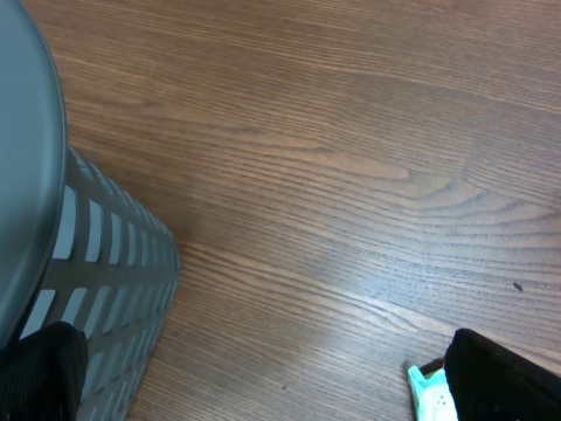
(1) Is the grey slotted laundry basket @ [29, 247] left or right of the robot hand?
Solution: left
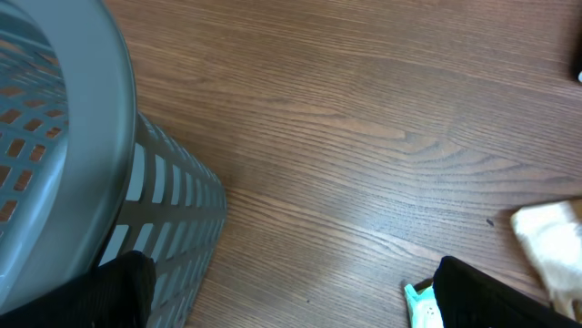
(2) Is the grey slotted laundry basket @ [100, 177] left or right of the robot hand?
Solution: left
